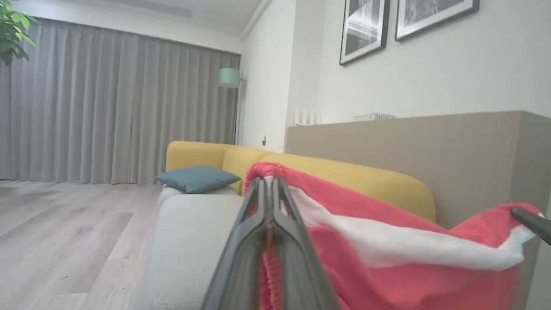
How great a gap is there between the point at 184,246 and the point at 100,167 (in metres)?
3.170

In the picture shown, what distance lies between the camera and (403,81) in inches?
53.45

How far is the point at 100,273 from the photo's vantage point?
3.813 feet

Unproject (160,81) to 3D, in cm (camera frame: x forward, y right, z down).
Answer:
(344.1, -164.2, -104.9)

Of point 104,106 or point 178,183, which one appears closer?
point 178,183

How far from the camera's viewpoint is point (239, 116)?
3.666 meters

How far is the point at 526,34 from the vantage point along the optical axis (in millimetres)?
848

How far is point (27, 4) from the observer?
273.8cm

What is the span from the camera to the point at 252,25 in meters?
3.291

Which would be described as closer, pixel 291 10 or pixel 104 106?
pixel 291 10

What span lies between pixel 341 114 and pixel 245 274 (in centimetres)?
187.0

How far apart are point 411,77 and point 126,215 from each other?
234.6cm

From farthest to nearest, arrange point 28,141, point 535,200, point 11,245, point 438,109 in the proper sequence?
point 28,141, point 11,245, point 438,109, point 535,200

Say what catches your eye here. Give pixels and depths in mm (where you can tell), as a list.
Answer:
- teal cushion [197,178]: 1732 mm
- red garment [396,282]

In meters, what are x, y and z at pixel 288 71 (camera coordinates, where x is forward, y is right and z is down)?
(2.082, 0.110, -0.705)

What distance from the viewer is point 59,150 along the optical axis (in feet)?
9.857

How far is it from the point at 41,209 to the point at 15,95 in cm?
191.0

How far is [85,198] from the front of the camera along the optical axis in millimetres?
2393
